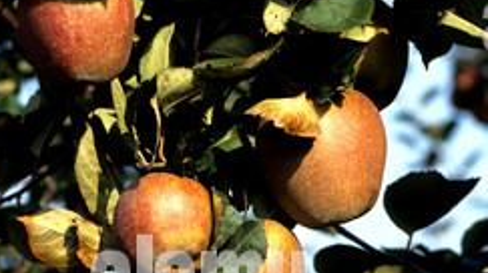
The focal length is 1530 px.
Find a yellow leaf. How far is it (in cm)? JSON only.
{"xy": [290, 115], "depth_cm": 86.0}
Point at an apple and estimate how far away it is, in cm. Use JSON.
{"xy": [326, 163], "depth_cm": 88.6}
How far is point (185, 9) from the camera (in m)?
0.93
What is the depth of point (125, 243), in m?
0.87
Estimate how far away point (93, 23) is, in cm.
84.8
